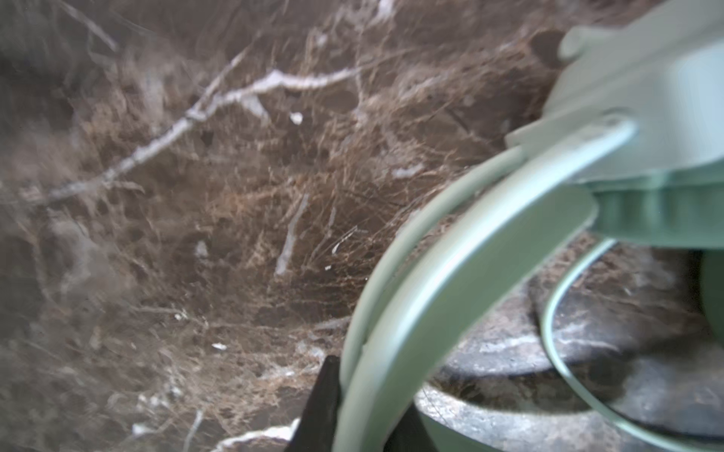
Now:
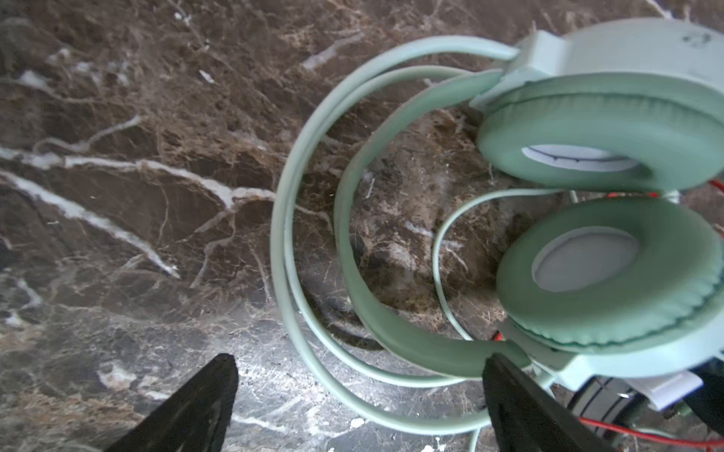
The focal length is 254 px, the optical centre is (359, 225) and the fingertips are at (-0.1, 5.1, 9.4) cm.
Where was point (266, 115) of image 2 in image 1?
[276, 342]
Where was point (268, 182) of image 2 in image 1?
[312, 400]
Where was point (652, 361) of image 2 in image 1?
out of view
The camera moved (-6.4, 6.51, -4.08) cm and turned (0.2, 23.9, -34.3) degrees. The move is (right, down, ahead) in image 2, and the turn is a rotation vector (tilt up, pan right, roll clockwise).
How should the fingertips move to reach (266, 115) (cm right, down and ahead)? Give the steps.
Match in image 1: (276, 342)
Lens distortion: small
With the camera's turn undone = (276, 342) rotated by (-0.2, -23.9, 34.3) degrees = (56, 255)
Parallax in x = 56 - 266 = -210 px
Pixels from centre = 56 - 359 = -303 px
Depth = (focal length * move right - pixels from centre * move ahead) / parallax = (254 * (-6.4) - (-303) * (-4.08)) / (-210) = (-1625.6 - 1236.24) / (-210) = -2861.84 / (-210) = 13.6 cm
Right of the camera ≈ -5.0 cm
Down from the camera ≈ -5.6 cm
Offset = (right, down, depth) - fingertips = (-5.0, -5.6, 13.6) - (-0.1, 5.1, 9.4) = (-4.9, -10.7, 4.2) cm
Between the fingers? no
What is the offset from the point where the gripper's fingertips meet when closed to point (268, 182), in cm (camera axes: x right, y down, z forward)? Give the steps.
Match in image 1: (312, 400)
Lens distortion: small
With the camera's turn undone = (312, 400) rotated by (-0.2, -23.9, 34.3) degrees = (60, 343)
Parallax in x = 60 - 268 = -208 px
Pixels from centre = 60 - 359 = -299 px
Depth = (focal length * move right - pixels from centre * move ahead) / parallax = (254 * (-6.4) - (-299) * (-4.08)) / (-208) = (-1625.6 - 1219.92) / (-208) = -2845.52 / (-208) = 13.7 cm
Right of the camera = (x - centre x) * depth / focal length = (268 - 359) * 13.7 / 254 = -4.9 cm
Down from the camera = (y - centre y) * depth / focal length = (182 - 225) * 13.7 / 254 = -2.3 cm
Offset = (right, down, depth) - fingertips = (-4.9, -2.3, 13.7) - (-0.1, 5.1, 9.4) = (-4.8, -7.4, 4.3) cm
Between the fingers? no
